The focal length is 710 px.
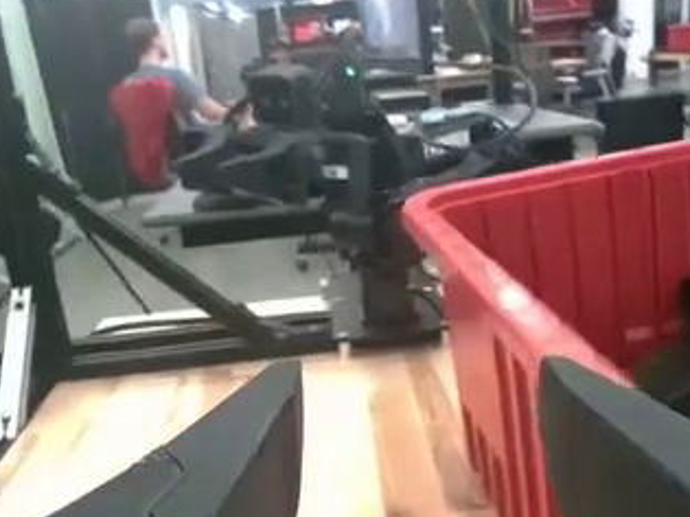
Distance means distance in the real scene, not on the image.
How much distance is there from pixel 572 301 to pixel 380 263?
0.821ft

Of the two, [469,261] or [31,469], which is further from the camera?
[31,469]

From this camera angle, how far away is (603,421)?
0.269ft

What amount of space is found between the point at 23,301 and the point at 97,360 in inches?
3.85

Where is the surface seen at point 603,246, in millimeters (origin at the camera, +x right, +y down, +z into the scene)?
(192, -9, 524)

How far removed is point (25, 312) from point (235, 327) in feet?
0.682

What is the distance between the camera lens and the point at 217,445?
7.4 centimetres

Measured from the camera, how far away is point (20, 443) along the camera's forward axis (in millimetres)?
629

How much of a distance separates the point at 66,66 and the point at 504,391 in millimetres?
4081

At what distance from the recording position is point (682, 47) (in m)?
4.304

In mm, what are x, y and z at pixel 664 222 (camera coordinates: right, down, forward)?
(238, -27, 525)

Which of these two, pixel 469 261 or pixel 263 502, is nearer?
pixel 263 502

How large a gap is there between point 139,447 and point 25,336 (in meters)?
0.182

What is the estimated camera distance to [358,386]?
666 millimetres

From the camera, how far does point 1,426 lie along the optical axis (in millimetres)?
648

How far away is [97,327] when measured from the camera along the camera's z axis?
0.829 meters

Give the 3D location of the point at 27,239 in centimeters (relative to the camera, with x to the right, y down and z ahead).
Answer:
(-31.9, -1.9, 71.2)

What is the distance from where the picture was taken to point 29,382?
27.33 inches

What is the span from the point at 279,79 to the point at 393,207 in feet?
0.591

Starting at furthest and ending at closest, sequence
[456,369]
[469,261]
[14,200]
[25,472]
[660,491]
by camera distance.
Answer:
[14,200], [25,472], [456,369], [469,261], [660,491]

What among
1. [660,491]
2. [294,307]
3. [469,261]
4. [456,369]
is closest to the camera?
[660,491]

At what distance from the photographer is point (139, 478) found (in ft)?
0.218
